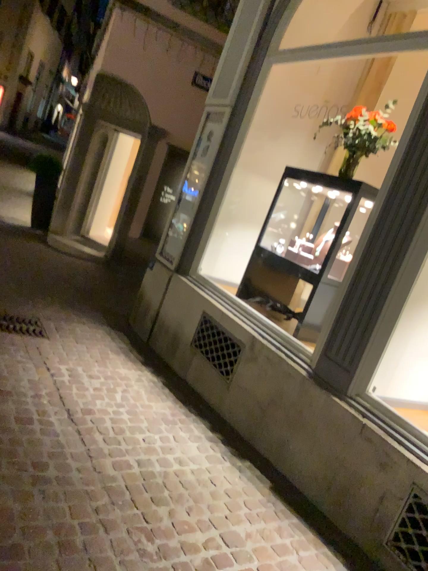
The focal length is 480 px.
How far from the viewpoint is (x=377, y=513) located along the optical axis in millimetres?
2277

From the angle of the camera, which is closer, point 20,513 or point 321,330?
point 20,513

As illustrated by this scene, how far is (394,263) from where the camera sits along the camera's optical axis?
258cm

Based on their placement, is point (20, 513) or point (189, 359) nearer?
point (20, 513)

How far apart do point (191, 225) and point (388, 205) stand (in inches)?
84.8

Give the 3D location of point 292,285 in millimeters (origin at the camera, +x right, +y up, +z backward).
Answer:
(740, -58, -4492)

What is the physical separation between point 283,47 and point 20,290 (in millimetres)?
3419

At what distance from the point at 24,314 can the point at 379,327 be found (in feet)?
10.1

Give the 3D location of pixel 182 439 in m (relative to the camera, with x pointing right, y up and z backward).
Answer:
(-0.19, -0.97, -2.89)

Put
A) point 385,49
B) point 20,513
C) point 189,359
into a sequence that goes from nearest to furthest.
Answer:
point 20,513, point 385,49, point 189,359

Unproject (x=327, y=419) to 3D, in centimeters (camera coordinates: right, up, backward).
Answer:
(63, -78, -265)

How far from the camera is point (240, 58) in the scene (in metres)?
4.36

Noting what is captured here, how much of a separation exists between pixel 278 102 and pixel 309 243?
4.25 ft

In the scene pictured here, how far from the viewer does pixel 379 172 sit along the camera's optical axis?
15.5ft

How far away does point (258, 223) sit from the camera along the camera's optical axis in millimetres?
4500

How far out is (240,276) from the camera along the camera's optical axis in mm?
4379

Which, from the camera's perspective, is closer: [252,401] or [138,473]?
[138,473]

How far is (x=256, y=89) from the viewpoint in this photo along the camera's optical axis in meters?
4.12

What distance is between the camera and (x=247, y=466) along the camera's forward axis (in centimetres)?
278

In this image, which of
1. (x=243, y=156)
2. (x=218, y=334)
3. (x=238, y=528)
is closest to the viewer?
(x=238, y=528)

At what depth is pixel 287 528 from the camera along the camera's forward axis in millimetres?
2271

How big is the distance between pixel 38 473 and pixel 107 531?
45cm

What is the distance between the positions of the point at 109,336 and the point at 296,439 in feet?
7.35
